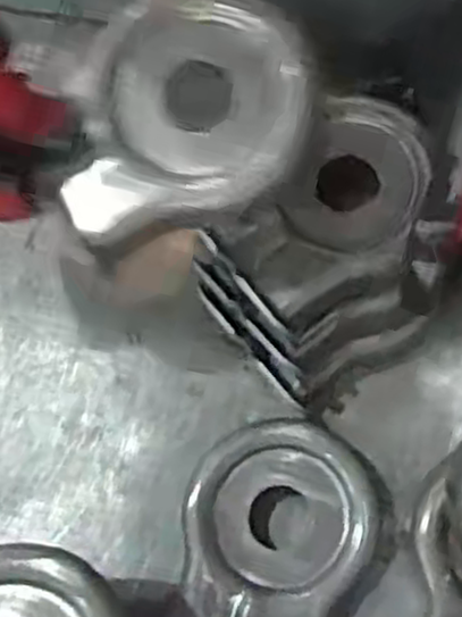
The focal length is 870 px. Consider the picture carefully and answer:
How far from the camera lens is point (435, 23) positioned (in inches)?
18.44

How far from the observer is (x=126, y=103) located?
0.364 m

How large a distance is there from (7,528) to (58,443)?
0.162 feet

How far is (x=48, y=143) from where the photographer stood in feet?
1.130

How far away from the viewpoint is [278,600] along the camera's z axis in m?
0.413

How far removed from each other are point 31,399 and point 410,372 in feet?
0.674

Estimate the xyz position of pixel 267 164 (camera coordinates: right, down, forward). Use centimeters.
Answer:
(1.5, -5.9, 35.4)

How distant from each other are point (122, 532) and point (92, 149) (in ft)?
0.672

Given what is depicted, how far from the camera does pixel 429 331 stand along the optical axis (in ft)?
1.536

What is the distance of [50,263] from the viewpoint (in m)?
0.497

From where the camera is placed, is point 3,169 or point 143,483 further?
point 143,483

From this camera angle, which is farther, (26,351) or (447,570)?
(26,351)

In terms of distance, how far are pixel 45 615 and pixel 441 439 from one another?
0.216 meters

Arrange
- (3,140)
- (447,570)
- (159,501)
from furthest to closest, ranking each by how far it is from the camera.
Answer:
(159,501) → (447,570) → (3,140)

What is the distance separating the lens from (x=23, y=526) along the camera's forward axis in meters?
0.458

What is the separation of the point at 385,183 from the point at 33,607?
253 mm

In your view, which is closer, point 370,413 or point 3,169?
point 3,169

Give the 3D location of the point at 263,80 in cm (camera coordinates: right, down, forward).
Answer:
(1.4, -9.2, 35.2)

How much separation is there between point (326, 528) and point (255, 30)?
23.6 centimetres

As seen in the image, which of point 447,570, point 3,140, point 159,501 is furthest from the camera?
point 159,501

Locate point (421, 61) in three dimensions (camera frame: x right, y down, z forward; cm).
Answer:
(10.6, -13.6, 47.3)

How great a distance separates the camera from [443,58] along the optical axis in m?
0.469

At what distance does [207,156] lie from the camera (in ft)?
1.175
